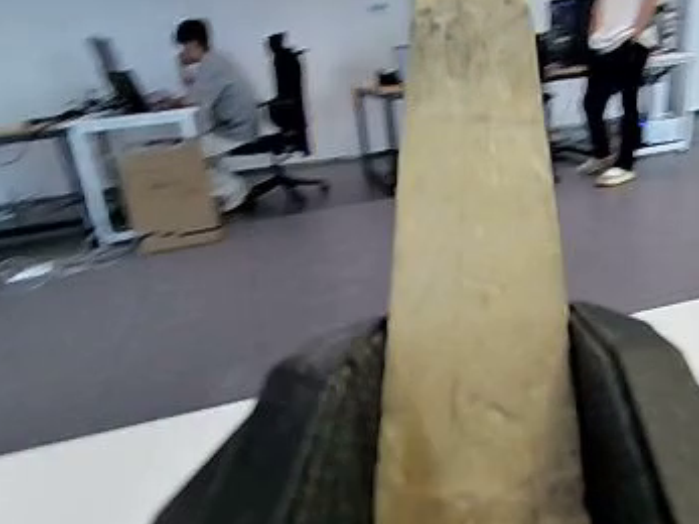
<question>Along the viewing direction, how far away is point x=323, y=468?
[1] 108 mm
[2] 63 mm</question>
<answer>2</answer>
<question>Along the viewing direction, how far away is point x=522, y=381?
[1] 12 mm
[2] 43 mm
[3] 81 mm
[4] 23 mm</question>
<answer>3</answer>
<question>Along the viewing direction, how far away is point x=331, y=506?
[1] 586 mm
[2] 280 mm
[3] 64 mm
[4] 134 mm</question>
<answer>3</answer>
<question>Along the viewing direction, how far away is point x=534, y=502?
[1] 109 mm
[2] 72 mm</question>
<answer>2</answer>
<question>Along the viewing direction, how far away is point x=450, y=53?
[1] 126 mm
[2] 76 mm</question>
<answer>1</answer>
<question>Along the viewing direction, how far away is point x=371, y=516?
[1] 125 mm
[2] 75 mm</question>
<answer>2</answer>
